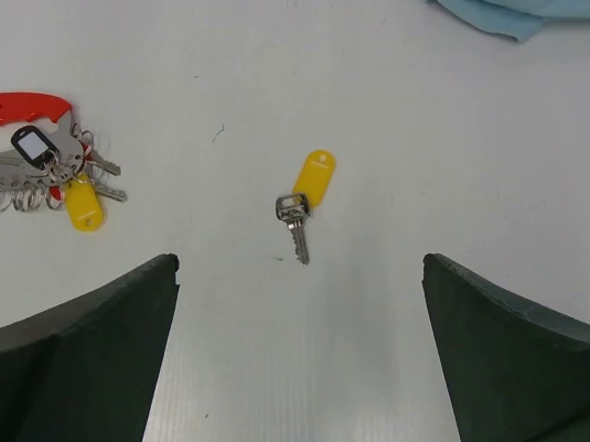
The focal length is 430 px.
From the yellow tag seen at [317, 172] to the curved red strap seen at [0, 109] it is 26 centimetres.
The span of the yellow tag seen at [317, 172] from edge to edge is 2 centimetres.
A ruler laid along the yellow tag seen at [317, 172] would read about 4 centimetres.
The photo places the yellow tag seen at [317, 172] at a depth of 31 centimetres.
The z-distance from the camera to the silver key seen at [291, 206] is 31 centimetres.
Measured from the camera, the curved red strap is 34 centimetres away.
